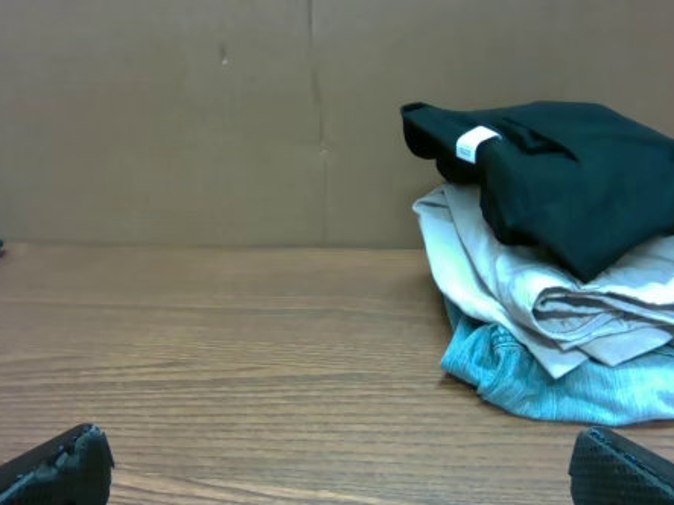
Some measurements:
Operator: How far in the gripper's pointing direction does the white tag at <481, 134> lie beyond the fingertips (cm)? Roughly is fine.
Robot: Something like 32 centimeters.
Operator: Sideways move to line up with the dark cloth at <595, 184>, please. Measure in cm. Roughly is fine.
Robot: Best guess: 18 centimeters to the right.
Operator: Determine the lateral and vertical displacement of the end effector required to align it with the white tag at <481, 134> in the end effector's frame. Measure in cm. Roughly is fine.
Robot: Approximately 11 centimeters to the right and 1 centimeter up.
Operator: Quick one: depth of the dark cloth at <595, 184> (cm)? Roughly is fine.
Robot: It's 34 centimeters away.
